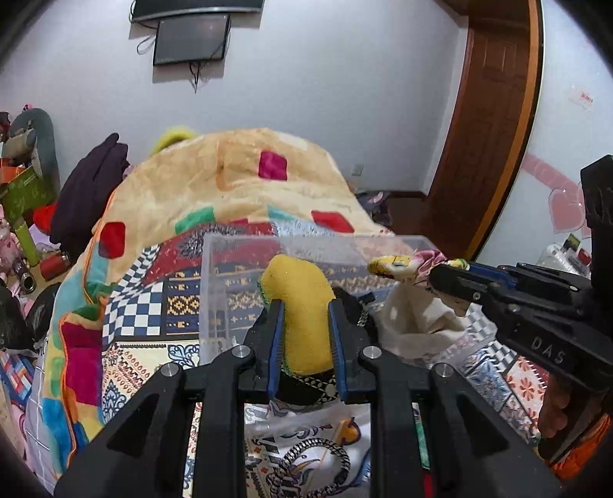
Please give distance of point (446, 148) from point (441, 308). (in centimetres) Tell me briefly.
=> As the crow flies, point (446, 148) to point (441, 308) is 221.2 cm.
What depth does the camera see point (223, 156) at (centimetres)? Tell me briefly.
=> Point (223, 156) sits 57.4 cm from the camera.
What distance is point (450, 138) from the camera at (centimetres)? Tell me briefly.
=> Point (450, 138) is at a depth of 170.9 cm.
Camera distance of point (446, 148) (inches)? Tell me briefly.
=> The depth of point (446, 148) is 70.6 in.
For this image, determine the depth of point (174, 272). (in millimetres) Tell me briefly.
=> Relative to the camera, point (174, 272) sits at a depth of 248 mm.
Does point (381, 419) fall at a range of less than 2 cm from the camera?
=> no
